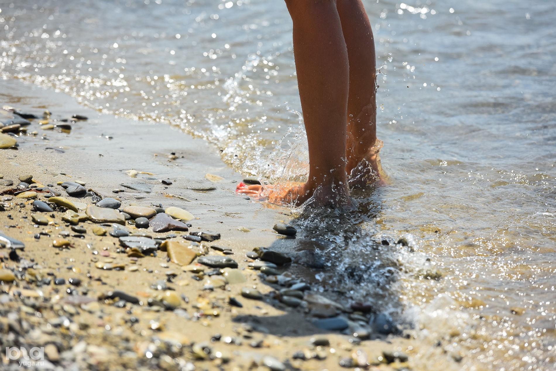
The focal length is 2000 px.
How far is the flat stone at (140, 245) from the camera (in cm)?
377.4
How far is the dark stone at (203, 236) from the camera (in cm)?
385.9
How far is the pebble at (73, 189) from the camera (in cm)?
395.0
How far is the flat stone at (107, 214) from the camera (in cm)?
385.1
